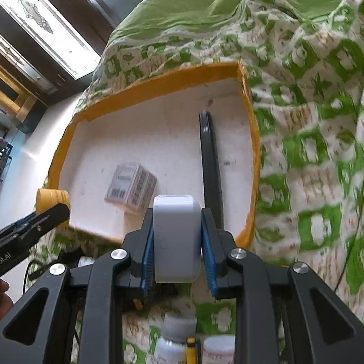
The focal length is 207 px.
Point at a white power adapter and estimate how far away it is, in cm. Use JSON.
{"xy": [176, 233], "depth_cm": 10.1}
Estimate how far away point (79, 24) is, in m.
1.111
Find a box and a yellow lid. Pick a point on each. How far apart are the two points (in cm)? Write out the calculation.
Box: pixel (131, 186), depth: about 20.4 cm
Yellow lid: pixel (52, 198), depth: about 17.5 cm
Gap across the image: about 7.9 cm
Depth gap = 20.4 - 17.5 = 2.9 cm
Straight-line distance = sqrt(gap across the image^2 + depth gap^2) = sqrt(7.9^2 + 2.9^2) = 8.4 cm
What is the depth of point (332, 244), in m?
0.116
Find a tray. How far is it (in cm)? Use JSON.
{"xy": [233, 127], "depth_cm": 21.5}
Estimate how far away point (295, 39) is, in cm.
16.9
